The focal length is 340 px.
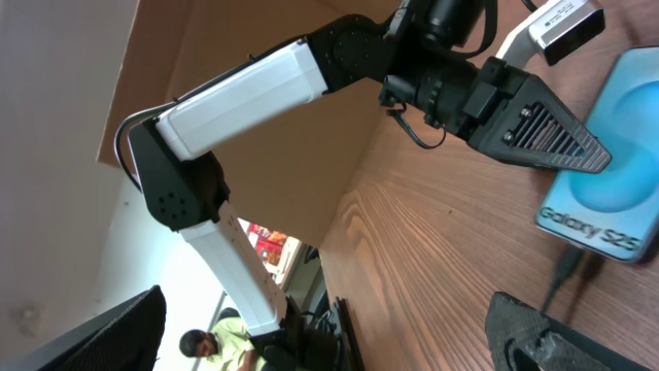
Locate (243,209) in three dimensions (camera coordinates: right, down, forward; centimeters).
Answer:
(-25.8, 7.8, 104.2)

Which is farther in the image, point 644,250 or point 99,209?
point 99,209

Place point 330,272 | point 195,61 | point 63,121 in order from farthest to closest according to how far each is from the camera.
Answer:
point 63,121 → point 195,61 → point 330,272

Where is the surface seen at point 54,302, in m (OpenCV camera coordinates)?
(-2.087, 0.903, 2.533)

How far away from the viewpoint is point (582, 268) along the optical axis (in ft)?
0.79

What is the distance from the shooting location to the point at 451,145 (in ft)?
1.62

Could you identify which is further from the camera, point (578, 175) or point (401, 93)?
point (401, 93)

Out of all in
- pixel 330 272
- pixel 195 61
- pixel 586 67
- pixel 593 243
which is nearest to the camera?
pixel 593 243

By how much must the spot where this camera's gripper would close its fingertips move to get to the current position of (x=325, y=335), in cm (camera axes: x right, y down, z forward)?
(0.0, 20.5, 43.6)

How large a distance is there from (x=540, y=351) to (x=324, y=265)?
888 millimetres

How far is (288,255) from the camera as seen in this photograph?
7.686 ft

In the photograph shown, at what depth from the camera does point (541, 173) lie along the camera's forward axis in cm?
30.9

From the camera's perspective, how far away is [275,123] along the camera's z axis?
0.99 m

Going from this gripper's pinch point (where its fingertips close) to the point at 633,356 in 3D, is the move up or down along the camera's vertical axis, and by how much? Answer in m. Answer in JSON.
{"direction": "down", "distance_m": 0.064}

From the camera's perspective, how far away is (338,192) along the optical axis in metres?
1.05

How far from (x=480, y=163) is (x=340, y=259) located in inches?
19.04

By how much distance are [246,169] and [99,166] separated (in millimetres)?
1883

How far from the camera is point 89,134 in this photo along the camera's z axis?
225.9 centimetres

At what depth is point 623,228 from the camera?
21.3 centimetres

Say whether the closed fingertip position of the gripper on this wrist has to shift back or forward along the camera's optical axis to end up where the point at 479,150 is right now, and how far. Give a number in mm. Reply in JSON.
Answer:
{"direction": "forward", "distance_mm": 176}

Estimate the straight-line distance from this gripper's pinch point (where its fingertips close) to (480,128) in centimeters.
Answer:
22.9

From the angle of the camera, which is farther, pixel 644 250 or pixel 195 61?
pixel 195 61

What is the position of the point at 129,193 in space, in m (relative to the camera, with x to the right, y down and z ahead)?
(-1.416, 0.062, 2.384)

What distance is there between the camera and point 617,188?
22.2 centimetres

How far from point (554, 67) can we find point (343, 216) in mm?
656

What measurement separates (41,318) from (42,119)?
154.7cm

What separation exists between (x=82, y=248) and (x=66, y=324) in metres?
0.67
